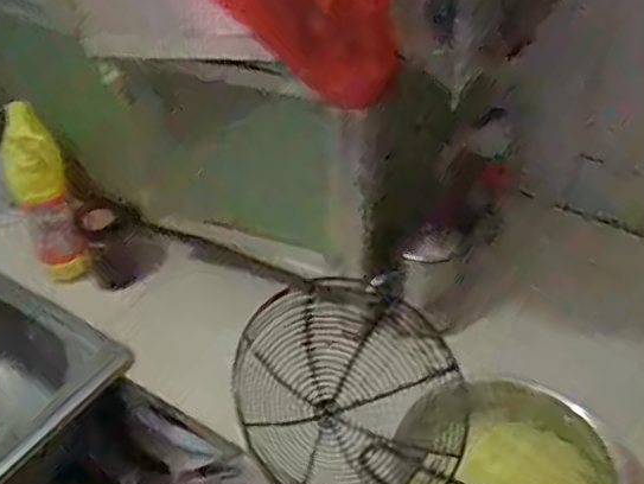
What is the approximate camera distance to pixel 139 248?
1041mm

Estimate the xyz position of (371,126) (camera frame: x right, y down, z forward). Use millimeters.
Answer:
(52, -120, 772)

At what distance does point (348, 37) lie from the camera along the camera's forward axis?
22.52 inches

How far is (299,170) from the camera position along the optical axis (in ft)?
2.69

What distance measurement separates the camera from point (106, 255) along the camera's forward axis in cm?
102.6

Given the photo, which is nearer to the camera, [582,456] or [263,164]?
[582,456]

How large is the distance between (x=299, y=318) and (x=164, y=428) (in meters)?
0.55

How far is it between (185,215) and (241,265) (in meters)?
0.13

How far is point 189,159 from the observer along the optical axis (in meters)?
0.87

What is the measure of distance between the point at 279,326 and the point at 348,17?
0.775 feet

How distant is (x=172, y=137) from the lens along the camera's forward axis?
85.7cm

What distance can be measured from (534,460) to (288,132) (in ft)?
1.37

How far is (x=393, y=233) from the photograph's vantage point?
837mm

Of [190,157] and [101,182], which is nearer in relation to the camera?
[190,157]

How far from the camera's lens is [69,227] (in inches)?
39.04

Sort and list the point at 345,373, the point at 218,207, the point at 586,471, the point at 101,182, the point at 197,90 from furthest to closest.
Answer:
the point at 101,182 > the point at 218,207 > the point at 197,90 > the point at 586,471 > the point at 345,373

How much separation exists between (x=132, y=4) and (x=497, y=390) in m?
0.54

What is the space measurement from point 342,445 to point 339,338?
2.98 inches

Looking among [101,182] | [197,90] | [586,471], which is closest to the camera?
[586,471]

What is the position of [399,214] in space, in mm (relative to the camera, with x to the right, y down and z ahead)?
(86, -31, 825)

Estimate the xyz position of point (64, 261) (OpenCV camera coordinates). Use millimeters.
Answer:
(-348, 26, 1000)

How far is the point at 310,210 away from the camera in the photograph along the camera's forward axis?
0.85m

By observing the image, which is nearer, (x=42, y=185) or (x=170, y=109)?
(x=170, y=109)
